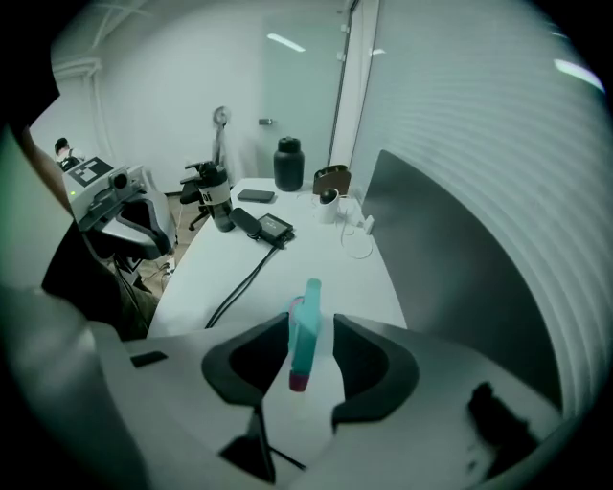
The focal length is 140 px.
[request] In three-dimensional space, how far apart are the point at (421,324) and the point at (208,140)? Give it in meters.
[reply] approx. 2.184 m
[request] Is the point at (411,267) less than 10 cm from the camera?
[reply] no
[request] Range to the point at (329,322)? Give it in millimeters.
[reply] approx. 273 mm
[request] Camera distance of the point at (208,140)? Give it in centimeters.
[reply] approx. 124.2 cm
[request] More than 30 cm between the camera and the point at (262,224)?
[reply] yes
